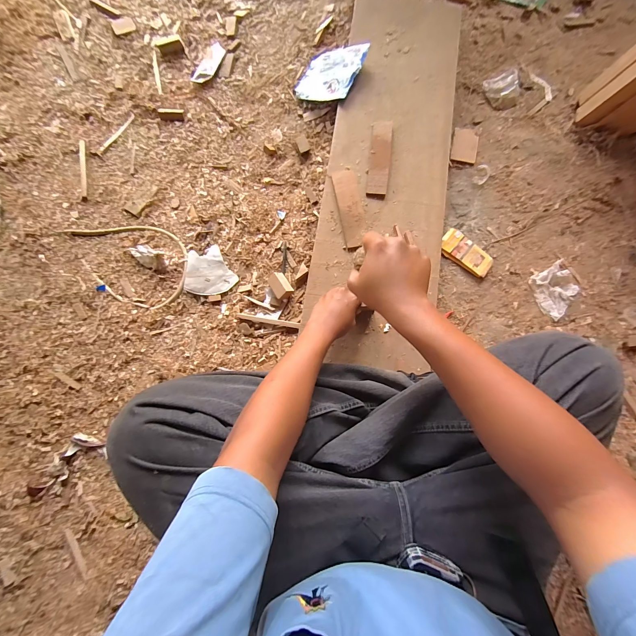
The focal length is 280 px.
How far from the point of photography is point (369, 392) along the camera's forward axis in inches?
18.59

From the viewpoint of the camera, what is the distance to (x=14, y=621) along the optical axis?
1.803 ft

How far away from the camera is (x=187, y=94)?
74.5cm

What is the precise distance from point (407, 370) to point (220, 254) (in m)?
0.49

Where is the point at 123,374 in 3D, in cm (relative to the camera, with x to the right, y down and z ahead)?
(-43.6, 12.6, 63.0)

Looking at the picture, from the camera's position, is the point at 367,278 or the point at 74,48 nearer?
the point at 367,278

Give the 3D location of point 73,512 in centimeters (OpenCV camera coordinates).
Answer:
(-49.7, 39.3, 57.7)

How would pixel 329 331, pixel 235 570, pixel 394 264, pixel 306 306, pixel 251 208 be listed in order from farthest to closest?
pixel 251 208
pixel 306 306
pixel 329 331
pixel 394 264
pixel 235 570

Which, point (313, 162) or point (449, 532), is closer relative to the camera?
point (449, 532)

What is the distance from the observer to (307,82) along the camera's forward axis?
0.73 metres

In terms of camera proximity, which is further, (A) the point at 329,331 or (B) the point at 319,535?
(A) the point at 329,331

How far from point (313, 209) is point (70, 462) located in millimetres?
759

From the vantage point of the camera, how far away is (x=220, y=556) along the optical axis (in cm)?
20.8

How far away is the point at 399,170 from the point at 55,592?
1134 millimetres

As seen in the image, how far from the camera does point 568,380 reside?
0.33 metres

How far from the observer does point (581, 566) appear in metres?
0.23

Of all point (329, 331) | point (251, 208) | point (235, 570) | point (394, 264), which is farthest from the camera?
point (251, 208)

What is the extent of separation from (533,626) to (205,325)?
699mm

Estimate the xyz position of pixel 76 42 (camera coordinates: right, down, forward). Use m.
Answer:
(-0.673, -0.770, 0.766)

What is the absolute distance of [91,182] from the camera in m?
0.70

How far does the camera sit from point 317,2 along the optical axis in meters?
0.79

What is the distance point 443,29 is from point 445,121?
0.26m

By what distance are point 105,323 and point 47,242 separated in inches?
9.74
